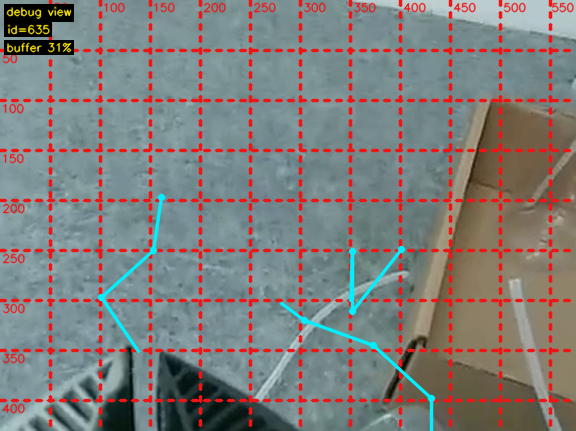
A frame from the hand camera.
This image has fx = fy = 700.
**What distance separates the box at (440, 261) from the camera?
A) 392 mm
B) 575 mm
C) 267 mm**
C)

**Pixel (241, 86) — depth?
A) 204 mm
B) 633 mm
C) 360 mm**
C)

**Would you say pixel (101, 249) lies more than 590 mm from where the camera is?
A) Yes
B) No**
B)

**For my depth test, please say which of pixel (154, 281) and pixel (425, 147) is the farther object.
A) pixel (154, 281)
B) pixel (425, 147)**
B)

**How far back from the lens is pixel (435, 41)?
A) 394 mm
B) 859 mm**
A)

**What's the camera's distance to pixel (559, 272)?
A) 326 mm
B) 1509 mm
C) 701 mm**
A)

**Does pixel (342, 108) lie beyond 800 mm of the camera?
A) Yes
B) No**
B)

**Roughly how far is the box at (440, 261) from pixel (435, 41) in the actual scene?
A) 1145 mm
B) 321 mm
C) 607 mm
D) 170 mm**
D)

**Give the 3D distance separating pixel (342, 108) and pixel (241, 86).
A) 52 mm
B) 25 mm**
A)

